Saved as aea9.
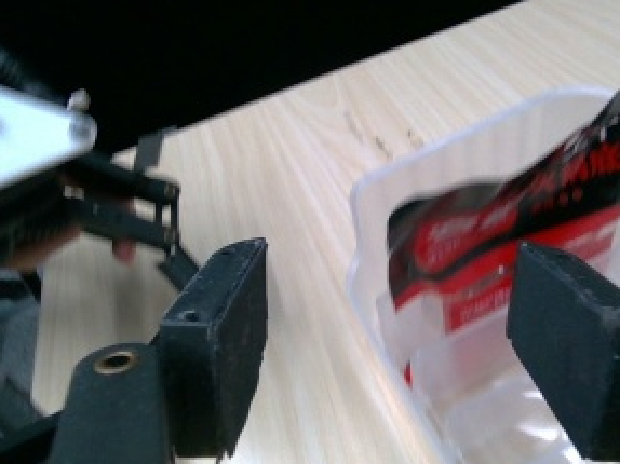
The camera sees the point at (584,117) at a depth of 0.204 m.
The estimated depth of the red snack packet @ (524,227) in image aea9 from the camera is 0.163 m.
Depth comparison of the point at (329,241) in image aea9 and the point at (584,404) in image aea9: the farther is the point at (329,241) in image aea9.
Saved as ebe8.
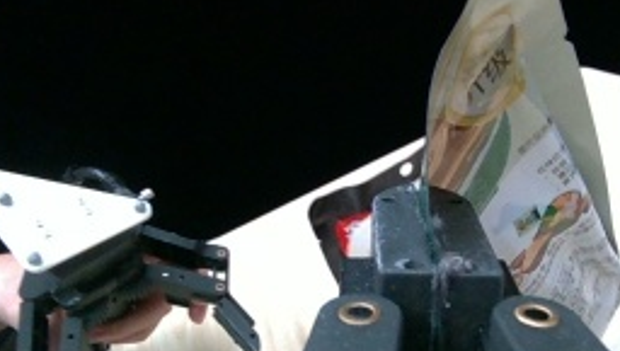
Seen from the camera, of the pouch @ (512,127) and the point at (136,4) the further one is the point at (136,4).
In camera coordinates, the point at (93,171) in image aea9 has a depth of 0.217 m.
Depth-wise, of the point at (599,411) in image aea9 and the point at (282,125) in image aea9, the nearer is the point at (599,411) in image aea9.
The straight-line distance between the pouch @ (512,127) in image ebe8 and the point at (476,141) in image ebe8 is 0.014 m.
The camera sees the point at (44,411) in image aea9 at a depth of 0.273 m.
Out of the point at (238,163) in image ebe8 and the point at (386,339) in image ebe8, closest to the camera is the point at (386,339) in image ebe8.
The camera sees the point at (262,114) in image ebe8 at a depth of 1.138 m.
